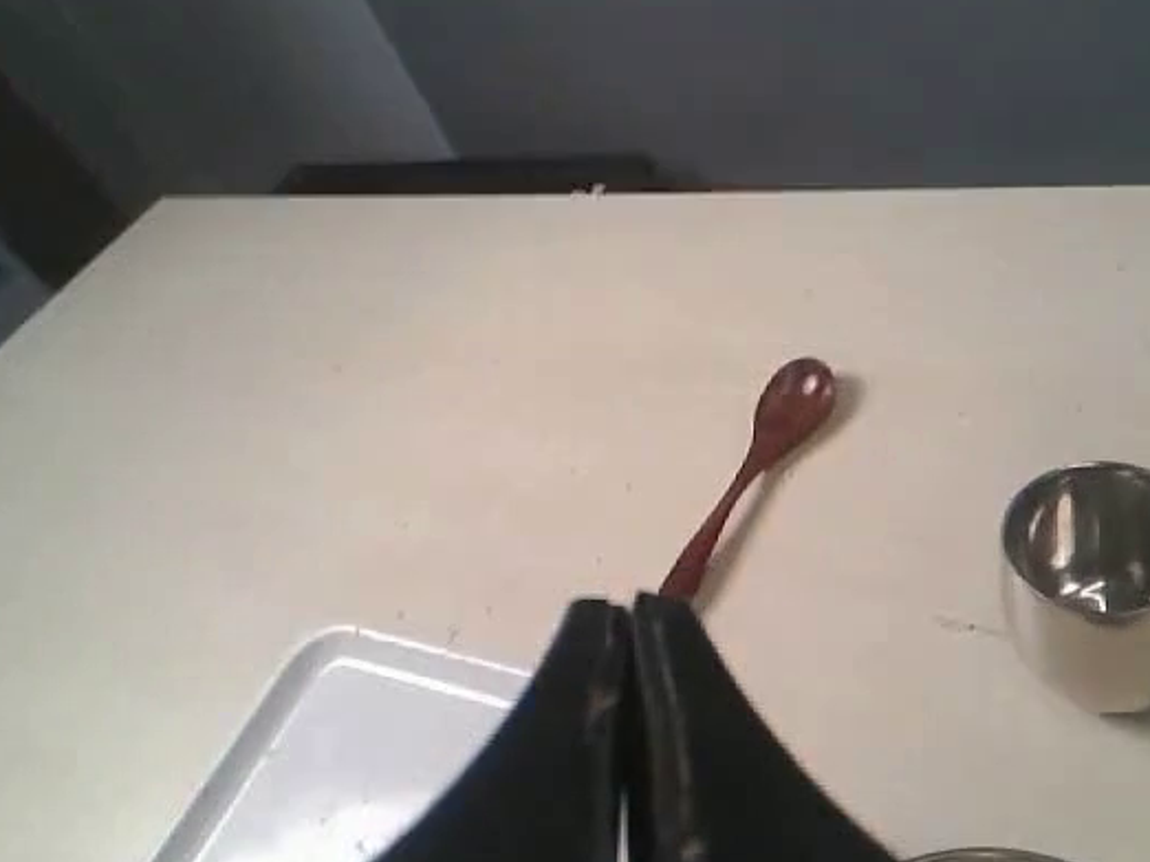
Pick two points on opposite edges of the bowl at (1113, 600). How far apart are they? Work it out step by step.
Real size ≈ 8.9 cm
Edges: (1112, 464), (1112, 713)
Size in pixels = 713 - 464 = 249 px
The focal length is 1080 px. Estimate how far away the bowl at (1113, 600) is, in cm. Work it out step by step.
Depth = focal length * real size / size in pixels = 1080 * 8.9 / 249 = 38.6 cm
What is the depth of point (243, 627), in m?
0.618
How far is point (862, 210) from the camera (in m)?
0.695
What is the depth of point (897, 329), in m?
0.606
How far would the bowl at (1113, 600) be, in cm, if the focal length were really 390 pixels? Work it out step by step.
Depth = focal length * real size / size in pixels = 390 * 8.9 / 249 = 13.9 cm
